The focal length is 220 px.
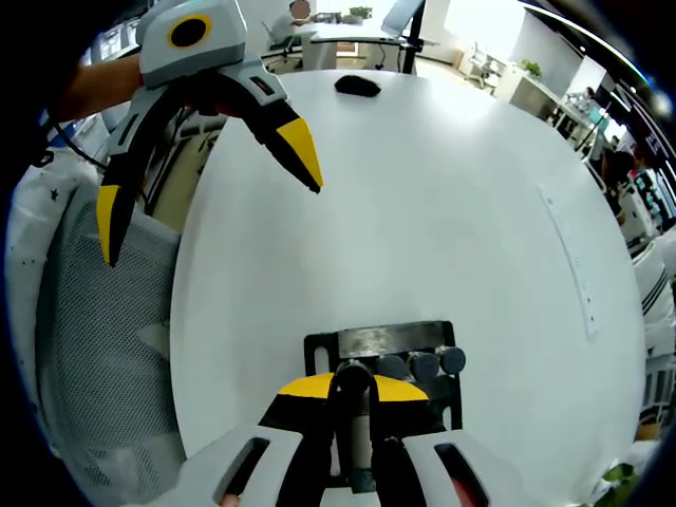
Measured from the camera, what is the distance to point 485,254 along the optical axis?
0.761 ft

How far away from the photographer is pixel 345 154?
277 mm

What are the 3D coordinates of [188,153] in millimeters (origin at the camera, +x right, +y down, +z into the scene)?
(-1292, -940, 1279)

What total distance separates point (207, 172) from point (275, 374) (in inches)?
11.45

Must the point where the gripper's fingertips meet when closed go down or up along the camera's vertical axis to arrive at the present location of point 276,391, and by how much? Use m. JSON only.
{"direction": "down", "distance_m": 0.046}

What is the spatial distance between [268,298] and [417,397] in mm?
163

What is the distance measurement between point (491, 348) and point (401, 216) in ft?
0.581

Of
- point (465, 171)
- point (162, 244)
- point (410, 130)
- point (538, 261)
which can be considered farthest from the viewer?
point (410, 130)

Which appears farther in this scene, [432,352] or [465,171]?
[465,171]

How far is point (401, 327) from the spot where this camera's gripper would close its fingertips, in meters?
0.049

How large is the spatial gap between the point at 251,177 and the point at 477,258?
29.7 cm

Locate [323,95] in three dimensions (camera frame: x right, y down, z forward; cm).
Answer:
(-5.1, -35.3, 35.0)

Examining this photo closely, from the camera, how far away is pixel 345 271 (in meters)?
0.215

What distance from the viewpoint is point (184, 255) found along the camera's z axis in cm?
21.3

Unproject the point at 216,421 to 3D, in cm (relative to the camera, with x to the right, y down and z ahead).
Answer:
(-12.9, 14.8, 15.2)

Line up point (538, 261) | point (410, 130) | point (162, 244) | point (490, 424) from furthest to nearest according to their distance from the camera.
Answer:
1. point (410, 130)
2. point (538, 261)
3. point (162, 244)
4. point (490, 424)

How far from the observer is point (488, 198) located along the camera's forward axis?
0.875ft

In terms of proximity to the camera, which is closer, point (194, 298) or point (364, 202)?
point (194, 298)

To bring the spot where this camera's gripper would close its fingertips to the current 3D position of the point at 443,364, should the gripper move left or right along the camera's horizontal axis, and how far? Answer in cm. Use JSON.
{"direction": "right", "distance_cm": 5.7}

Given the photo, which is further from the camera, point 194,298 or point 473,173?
point 473,173

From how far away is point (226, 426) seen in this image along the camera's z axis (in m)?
0.152

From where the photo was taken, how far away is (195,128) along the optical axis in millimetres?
851

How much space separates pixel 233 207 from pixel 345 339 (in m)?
0.205

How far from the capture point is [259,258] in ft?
0.709

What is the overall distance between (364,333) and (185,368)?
0.618 ft

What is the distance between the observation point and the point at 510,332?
0.198m

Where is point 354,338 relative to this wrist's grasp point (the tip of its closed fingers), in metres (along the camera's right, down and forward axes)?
(0.000, -0.014, 0.025)
